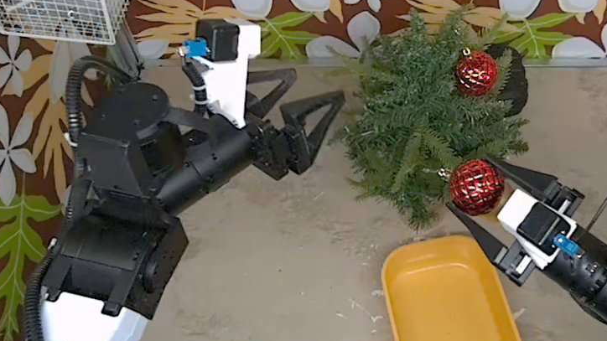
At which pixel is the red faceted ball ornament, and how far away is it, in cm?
(476, 74), 72.5 cm
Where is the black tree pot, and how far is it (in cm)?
(516, 79), 113.6 cm
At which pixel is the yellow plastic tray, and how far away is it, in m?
(436, 291), 0.916 m
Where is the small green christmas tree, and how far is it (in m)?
(433, 83), 0.752 m
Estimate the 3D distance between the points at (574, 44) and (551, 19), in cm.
8.2
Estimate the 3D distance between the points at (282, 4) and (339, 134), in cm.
44.9
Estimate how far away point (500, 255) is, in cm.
55.4
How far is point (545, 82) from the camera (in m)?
1.202
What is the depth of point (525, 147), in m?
0.816
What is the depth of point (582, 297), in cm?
55.9
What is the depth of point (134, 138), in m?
0.443
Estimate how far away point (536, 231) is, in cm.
47.6
